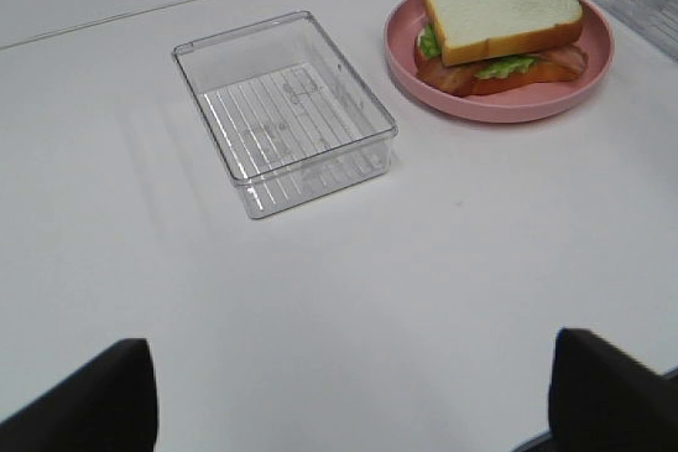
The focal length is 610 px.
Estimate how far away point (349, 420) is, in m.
0.36
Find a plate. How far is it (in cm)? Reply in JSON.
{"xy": [537, 100], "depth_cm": 54.1}
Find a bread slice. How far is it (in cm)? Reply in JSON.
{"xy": [495, 16], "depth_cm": 53.8}
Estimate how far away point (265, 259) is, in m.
0.44
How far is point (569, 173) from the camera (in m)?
0.49
